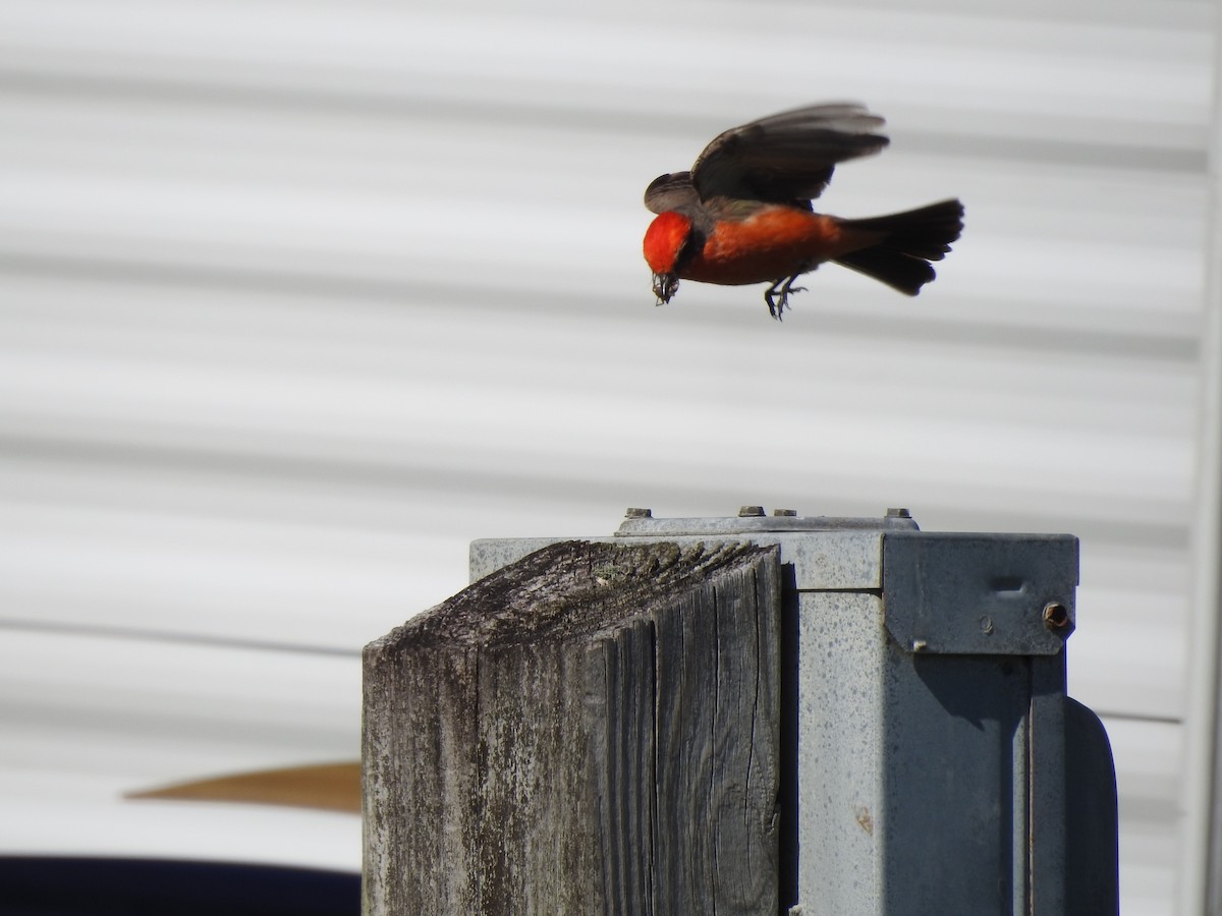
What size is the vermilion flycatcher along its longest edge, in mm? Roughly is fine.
144 millimetres.
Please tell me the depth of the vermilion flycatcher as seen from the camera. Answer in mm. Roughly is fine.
904 millimetres.
